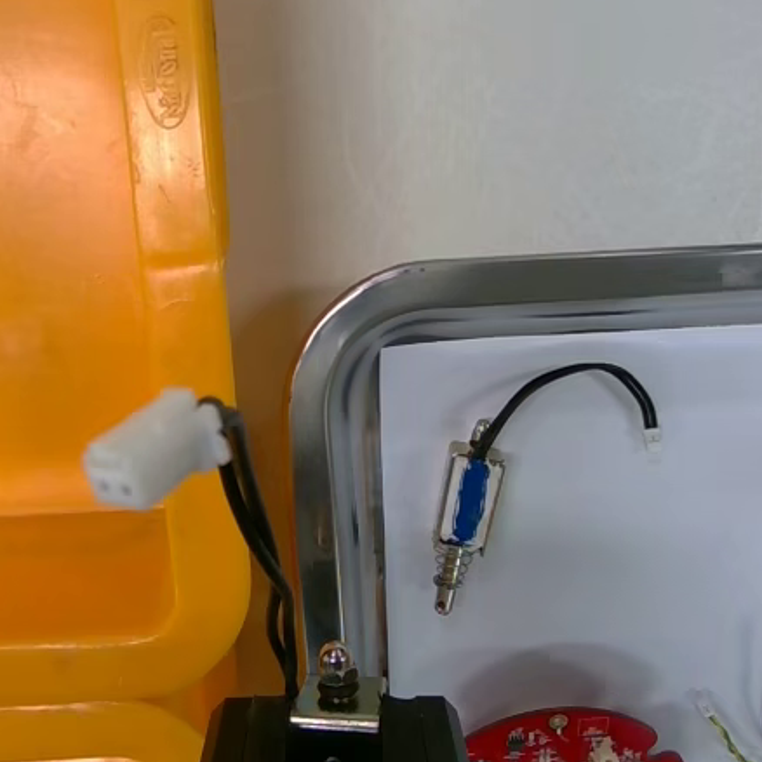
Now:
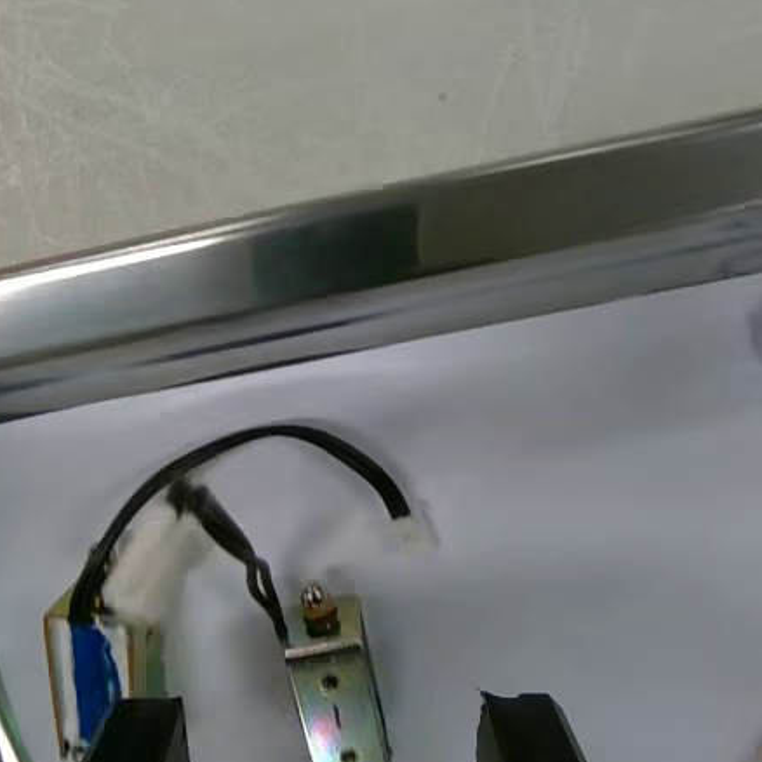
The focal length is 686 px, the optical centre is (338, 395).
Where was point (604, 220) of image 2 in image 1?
out of view
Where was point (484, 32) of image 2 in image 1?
[741, 167]
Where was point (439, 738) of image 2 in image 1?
[637, 573]
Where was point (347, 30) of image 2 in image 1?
[670, 154]
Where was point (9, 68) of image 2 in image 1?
[488, 143]
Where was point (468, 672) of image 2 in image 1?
[663, 532]
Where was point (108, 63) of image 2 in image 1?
[542, 150]
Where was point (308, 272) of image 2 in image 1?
[682, 279]
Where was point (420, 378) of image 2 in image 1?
[672, 350]
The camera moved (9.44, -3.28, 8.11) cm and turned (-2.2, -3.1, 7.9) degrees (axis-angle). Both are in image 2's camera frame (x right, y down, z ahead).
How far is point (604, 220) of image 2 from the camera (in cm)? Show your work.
In image 1: out of view, so can't triangulate
Depth by eye ≈ 8.5 cm
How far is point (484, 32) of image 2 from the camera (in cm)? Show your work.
In image 1: (741, 167)
Lens distortion: small
With the camera's turn undone = (741, 167) rotated by (2.2, 3.1, -7.9) degrees = (760, 70)
Parallax in x = 760 - 484 = 276 px
Pixels from centre = 760 - 338 = 422 px
Depth = (focal length · move right - pixels from centre · move ahead) / parallax = (686 · 9.44 - 422 · 8.11) / 276 = (6475.84 - 3422.42) / 276 = 3053.42 / 276 = 11.1 cm
